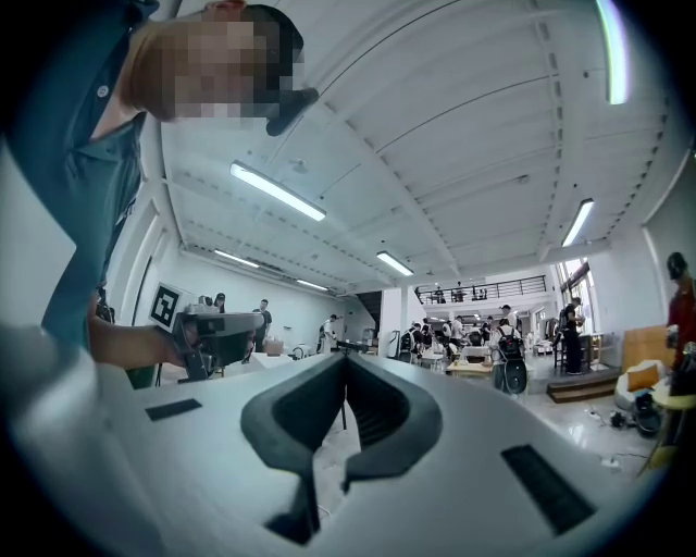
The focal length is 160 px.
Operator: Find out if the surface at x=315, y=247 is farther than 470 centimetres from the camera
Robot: no
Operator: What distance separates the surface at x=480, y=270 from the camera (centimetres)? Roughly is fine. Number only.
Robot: 327
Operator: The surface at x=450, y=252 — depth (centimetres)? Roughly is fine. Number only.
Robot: 300
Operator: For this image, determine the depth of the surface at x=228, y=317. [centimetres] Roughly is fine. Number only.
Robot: 19
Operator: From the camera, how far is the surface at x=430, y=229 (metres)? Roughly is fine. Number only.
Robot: 2.25
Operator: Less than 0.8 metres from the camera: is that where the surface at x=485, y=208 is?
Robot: no
